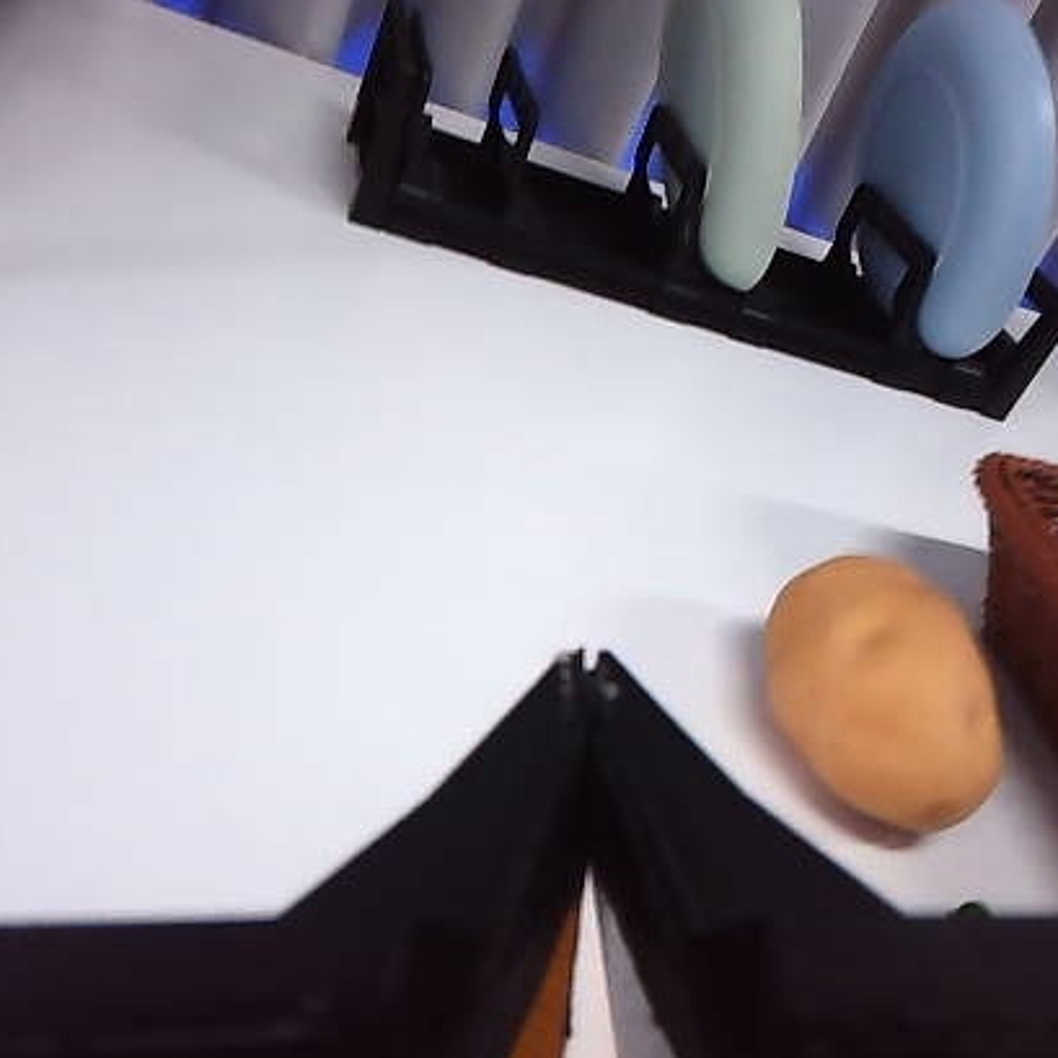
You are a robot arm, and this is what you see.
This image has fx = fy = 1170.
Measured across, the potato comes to 6.0 centimeters.
